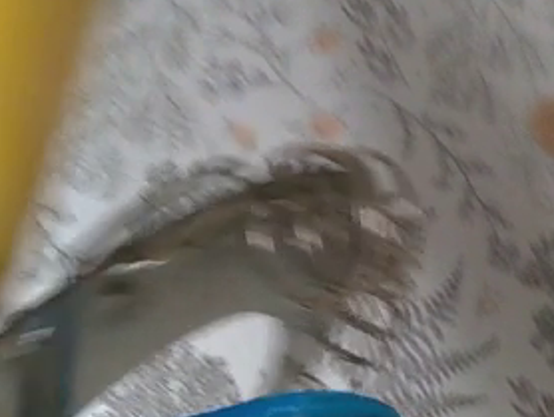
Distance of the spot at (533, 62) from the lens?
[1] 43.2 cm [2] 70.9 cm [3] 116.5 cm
[1]
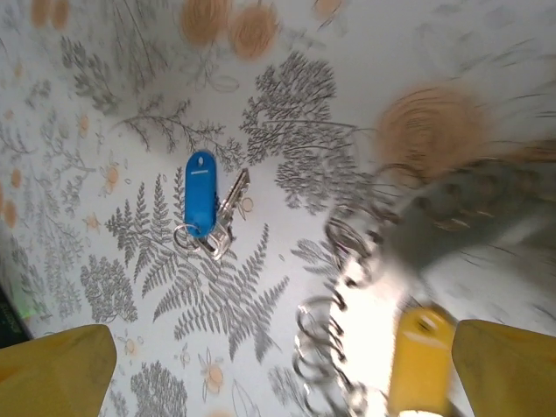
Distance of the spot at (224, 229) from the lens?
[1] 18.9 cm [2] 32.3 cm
[1]
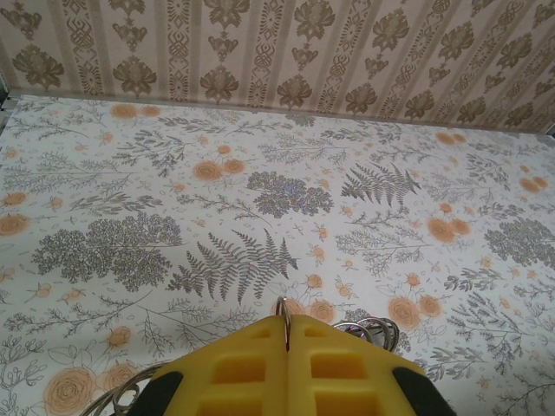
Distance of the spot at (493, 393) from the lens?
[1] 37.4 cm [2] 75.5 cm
[1]
